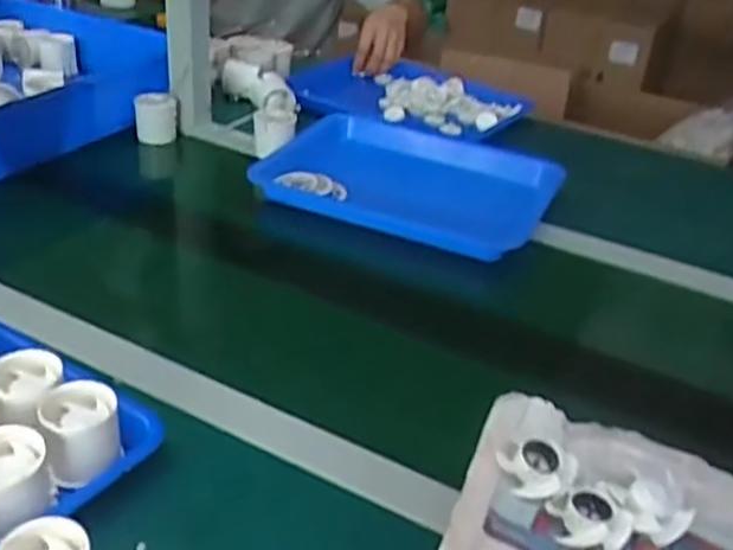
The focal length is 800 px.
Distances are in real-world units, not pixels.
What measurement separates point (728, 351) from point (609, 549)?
357 mm

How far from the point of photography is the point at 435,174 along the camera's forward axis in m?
1.046

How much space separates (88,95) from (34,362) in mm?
520

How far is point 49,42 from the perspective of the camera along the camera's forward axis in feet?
3.942

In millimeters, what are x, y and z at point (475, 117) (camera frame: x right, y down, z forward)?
(164, -236, 1209)

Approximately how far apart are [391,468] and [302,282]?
44.7 centimetres

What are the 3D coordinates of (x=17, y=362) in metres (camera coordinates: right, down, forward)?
(-0.256, 0.064, 0.579)

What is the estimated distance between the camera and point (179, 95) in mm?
1078

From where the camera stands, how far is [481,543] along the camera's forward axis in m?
0.431

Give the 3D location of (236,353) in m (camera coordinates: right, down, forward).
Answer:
(-0.200, 0.121, 1.221)

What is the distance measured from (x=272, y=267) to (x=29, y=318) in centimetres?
39.7

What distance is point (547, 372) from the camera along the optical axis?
77.7 centimetres

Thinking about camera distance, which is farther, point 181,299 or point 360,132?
point 181,299

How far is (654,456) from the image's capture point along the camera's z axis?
0.484 meters

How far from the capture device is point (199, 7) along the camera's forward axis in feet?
3.323

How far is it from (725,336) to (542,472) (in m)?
0.348

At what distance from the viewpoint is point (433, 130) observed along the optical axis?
1.166m

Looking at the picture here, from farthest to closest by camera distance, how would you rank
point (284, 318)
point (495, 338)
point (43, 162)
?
point (284, 318) → point (43, 162) → point (495, 338)

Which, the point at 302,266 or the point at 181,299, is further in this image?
the point at 181,299

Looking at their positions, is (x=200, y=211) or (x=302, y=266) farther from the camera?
(x=200, y=211)

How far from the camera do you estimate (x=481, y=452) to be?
0.482 metres

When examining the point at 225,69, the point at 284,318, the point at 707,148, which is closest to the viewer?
the point at 284,318

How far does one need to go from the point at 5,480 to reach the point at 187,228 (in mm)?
725
